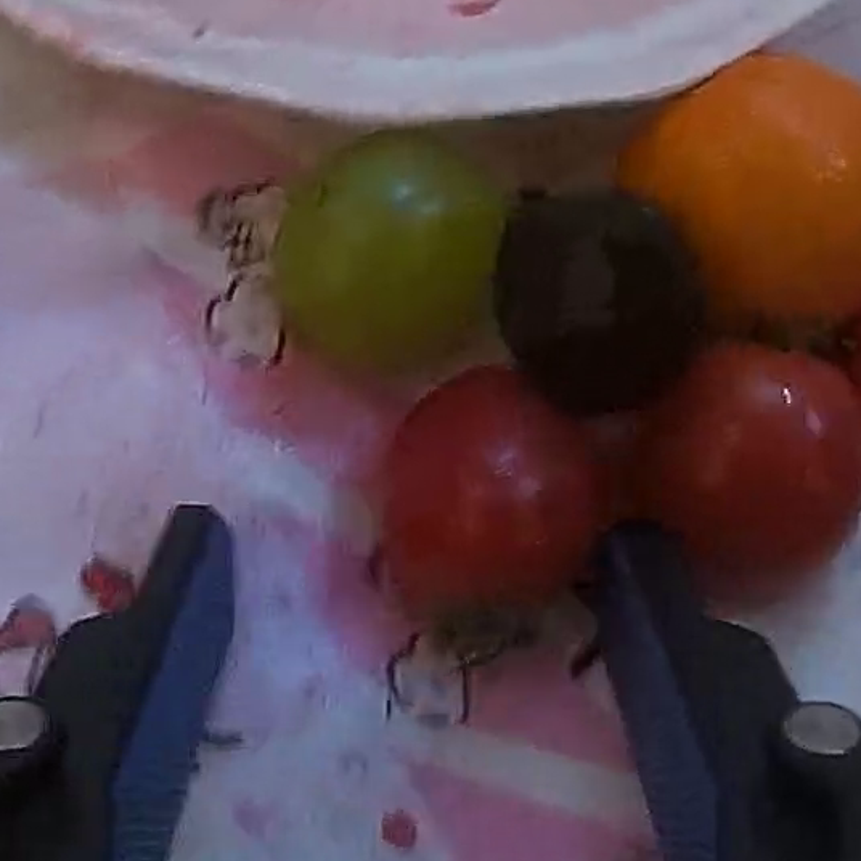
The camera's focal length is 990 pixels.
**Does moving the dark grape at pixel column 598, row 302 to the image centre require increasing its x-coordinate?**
no

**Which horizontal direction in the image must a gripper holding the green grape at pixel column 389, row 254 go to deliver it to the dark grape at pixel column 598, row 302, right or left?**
right

